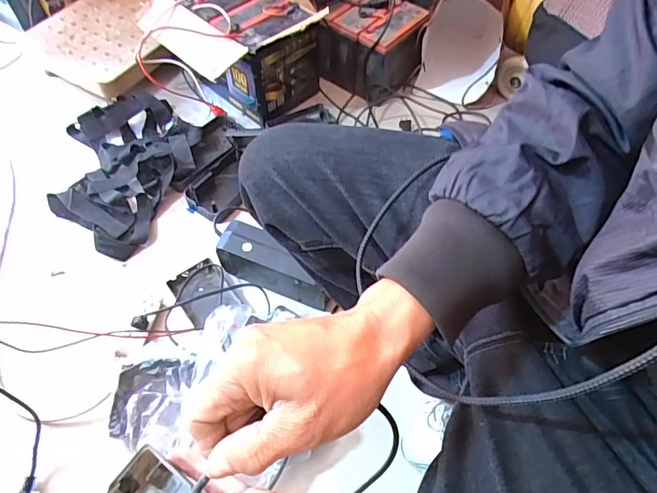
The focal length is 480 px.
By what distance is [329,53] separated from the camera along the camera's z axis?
112.2cm

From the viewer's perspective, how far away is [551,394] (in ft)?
0.873

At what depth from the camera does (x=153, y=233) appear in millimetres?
941

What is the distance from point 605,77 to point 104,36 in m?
1.126

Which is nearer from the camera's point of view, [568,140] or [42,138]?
[568,140]

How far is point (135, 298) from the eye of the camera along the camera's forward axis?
84.2 cm

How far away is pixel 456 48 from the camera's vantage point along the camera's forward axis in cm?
115.5

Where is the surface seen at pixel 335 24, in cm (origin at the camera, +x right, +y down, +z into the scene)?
(1.6, -49.7, 106.8)

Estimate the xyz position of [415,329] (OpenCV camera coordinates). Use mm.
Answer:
(52, 50, 284)

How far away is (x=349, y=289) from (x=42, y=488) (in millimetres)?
565

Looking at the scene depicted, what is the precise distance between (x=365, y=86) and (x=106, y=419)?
86.0cm

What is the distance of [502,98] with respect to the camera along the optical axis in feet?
3.868

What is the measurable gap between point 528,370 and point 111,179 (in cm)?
89.1

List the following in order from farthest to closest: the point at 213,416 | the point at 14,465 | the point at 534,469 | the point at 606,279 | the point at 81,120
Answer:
the point at 81,120
the point at 14,465
the point at 534,469
the point at 213,416
the point at 606,279

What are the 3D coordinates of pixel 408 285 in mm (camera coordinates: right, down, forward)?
(48, 24, 288)

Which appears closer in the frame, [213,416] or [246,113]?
[213,416]

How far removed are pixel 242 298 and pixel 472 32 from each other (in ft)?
2.753

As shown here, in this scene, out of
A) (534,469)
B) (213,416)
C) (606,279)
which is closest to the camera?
(606,279)

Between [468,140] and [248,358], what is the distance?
0.284 metres

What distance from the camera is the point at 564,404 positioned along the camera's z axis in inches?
13.54

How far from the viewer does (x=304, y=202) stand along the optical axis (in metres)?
0.479

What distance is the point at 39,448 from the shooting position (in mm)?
737

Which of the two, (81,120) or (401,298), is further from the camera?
(81,120)
